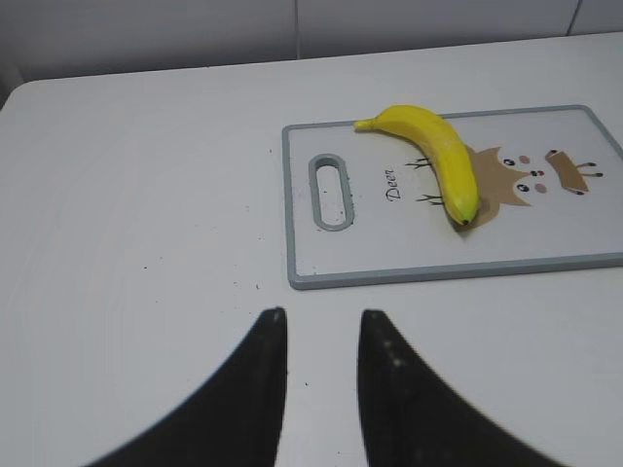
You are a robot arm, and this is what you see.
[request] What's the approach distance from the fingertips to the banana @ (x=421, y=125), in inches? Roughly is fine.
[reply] 16 in.
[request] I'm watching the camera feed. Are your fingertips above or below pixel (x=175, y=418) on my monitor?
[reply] Above.
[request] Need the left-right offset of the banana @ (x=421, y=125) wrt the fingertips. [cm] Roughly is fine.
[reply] Right by 11 cm.
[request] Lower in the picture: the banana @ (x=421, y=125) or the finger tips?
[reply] The finger tips.
